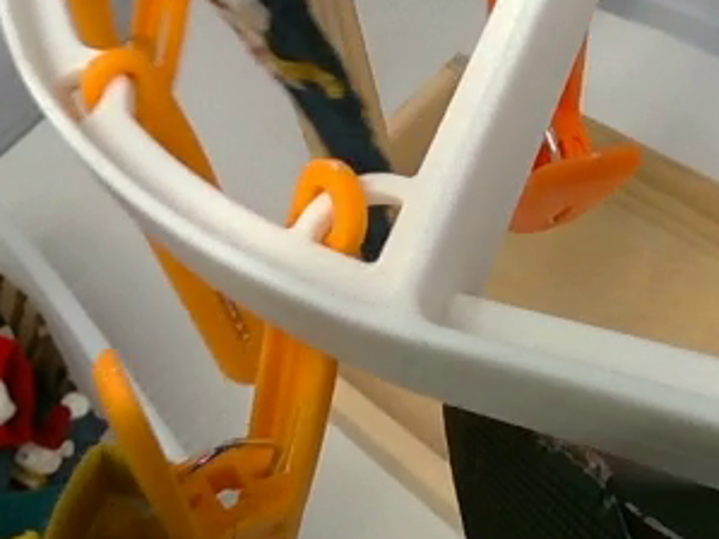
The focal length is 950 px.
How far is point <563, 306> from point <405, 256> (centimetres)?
48.4 centimetres.

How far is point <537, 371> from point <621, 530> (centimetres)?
1.8 centimetres.

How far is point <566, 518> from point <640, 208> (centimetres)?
51.8 centimetres.

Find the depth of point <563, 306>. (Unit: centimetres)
57.8 centimetres.

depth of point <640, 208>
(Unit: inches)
23.4 inches.

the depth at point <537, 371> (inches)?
4.0 inches.

